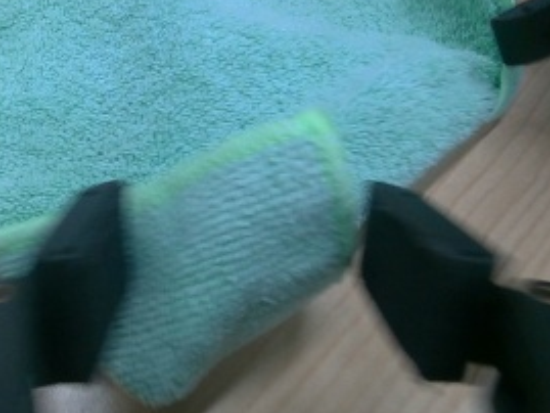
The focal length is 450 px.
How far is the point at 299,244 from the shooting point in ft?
0.321

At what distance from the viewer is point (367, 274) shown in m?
0.101

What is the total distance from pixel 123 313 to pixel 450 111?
0.161 meters

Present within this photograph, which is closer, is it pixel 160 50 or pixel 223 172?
pixel 223 172

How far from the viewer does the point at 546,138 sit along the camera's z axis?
0.215m

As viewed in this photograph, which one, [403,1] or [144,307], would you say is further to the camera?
[403,1]

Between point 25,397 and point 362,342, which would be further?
point 362,342

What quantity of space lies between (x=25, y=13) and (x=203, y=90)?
3.24 inches

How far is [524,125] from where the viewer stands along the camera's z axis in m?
0.216

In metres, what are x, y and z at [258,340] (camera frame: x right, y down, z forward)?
(-0.005, 0.041, 0.134)

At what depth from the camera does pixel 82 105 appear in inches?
6.19

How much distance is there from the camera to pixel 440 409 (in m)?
0.136

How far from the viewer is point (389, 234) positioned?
9.2 centimetres

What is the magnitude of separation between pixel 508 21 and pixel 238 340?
0.560 feet

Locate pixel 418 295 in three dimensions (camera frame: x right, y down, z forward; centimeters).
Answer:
(2.5, 1.6, 8.3)

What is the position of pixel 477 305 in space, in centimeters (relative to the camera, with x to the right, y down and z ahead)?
(3.3, 1.6, 7.7)

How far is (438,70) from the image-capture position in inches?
8.08

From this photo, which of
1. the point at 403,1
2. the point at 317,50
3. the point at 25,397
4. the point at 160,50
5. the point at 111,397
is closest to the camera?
the point at 25,397

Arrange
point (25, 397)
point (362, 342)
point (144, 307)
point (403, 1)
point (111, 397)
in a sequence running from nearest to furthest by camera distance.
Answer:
point (25, 397) < point (144, 307) < point (111, 397) < point (362, 342) < point (403, 1)

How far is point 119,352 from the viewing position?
3.51 inches

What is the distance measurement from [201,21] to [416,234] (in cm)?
14.7

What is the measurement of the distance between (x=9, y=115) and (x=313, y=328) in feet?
0.423

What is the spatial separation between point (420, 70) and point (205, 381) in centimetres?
15.7
